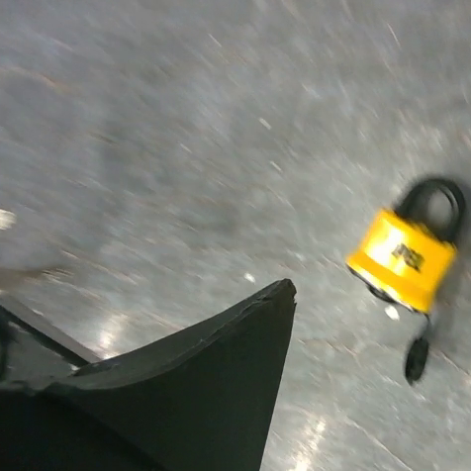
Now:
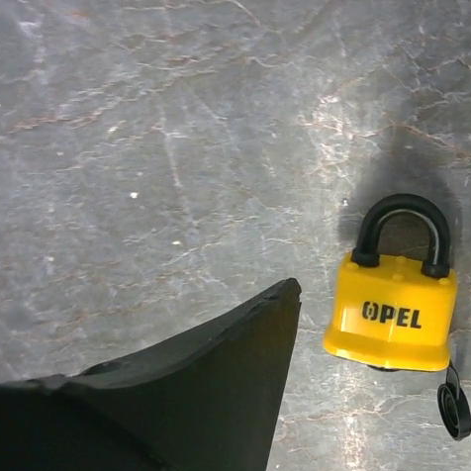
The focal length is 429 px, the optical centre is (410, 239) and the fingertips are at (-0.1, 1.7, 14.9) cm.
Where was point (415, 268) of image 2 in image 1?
[431, 230]
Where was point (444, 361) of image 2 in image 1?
[427, 305]
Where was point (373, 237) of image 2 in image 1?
[409, 202]
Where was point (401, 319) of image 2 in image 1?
[408, 258]
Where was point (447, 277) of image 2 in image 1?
[451, 244]
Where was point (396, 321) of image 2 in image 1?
[404, 258]
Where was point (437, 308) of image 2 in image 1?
[437, 261]
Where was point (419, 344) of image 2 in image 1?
[414, 284]
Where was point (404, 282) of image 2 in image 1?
[421, 234]
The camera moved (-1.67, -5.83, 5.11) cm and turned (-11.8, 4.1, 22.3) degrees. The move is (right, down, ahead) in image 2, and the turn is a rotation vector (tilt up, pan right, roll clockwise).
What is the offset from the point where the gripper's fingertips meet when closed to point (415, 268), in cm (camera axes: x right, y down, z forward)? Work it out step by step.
In image 1: (431, 230)
Lens distortion: small
Without the rotation = (431, 230) rotated by (11.8, -4.1, -22.3) degrees = (379, 141)
Shift in y = 141 - 268 = -127 px
Pixels from centre = 141 - 239 = -98 px
Depth = (focal length × move down - pixels from centre × move ahead) / shift = (429 × (-5.83) - (-98) × 5.11) / (-127) = (-2501.07 - (-500.78)) / (-127) = -2000.29 / (-127) = 15.8 cm
Right of the camera = (x - centre x) × depth / focal length = (415 - 410) × 15.8 / 429 = 0.2 cm
Down from the camera = (y - centre y) × depth / focal length = (268 - 239) × 15.8 / 429 = 1.1 cm
From the fingertips = (right, down, depth) - fingertips = (0.2, 1.1, 15.8) - (-0.1, 1.7, 14.9) = (0.3, -0.6, 0.9) cm
Would closing now pinch that exact spot? maybe
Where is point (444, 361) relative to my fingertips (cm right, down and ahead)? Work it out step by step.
In image 1: (427, 305)
Lens distortion: small
Without the rotation = (427, 305) rotated by (11.8, -4.1, -22.3) degrees = (404, 213)
Shift in y = 213 - 361 = -148 px
Pixels from centre = 213 - 239 = -26 px
Depth = (focal length × move down - pixels from centre × move ahead) / shift = (429 × (-5.83) - (-26) × 5.11) / (-148) = (-2501.07 - (-132.86)) / (-148) = -2368.21 / (-148) = 16.0 cm
Right of the camera = (x - centre x) × depth / focal length = (444 - 410) × 16.0 / 429 = 1.3 cm
Down from the camera = (y - centre y) × depth / focal length = (361 - 239) × 16.0 / 429 = 4.6 cm
From the fingertips = (right, down, depth) - fingertips = (1.3, 4.6, 16.0) - (-0.1, 1.7, 14.9) = (1.4, 2.9, 1.1) cm
Would closing now pinch that exact spot? no
